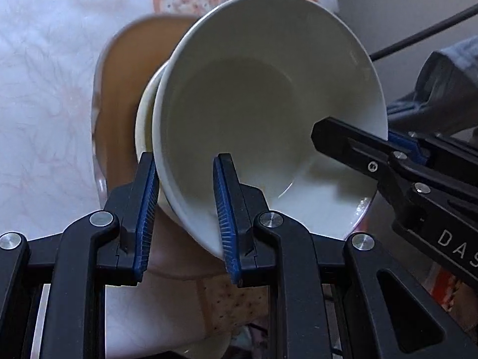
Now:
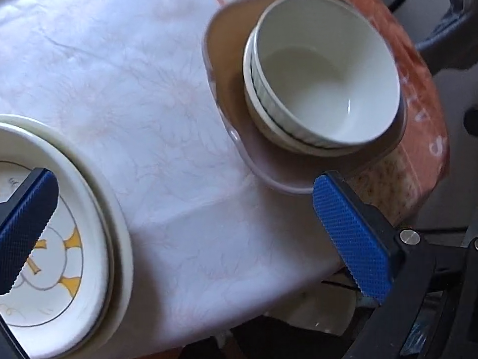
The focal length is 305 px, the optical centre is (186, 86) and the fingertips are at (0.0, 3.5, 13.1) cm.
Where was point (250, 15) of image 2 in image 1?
[180, 32]
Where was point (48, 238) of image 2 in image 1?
out of view
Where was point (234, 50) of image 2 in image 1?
[147, 71]
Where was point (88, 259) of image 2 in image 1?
out of view
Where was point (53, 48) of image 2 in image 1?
out of view
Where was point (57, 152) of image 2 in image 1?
out of view
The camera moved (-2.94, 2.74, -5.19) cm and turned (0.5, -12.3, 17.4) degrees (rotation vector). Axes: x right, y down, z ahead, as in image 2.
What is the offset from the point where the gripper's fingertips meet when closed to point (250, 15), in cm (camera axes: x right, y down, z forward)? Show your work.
Match in image 1: (180, 32)
Lens distortion: too large to triangulate
Depth ≈ 25.1 cm
Right of the camera ≈ 5.5 cm
Down from the camera ≈ -6.1 cm
From the fingertips = (right, down, depth) - fingertips = (5.5, -6.1, 25.1) - (0.0, 3.5, 13.1) = (5.5, -9.6, 12.0) cm
Would the fingertips close on that exact spot? no
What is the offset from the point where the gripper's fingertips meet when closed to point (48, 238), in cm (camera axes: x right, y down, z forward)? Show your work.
Match in image 1: out of view, so can't triangulate
Depth ≈ 22.2 cm
Right of the camera ≈ -12.1 cm
Down from the camera ≈ 13.3 cm
From the fingertips = (right, down, depth) - fingertips = (-12.1, 13.3, 22.2) - (0.0, 3.5, 13.1) = (-12.1, 9.8, 9.1) cm
Would the fingertips close on that exact spot? no
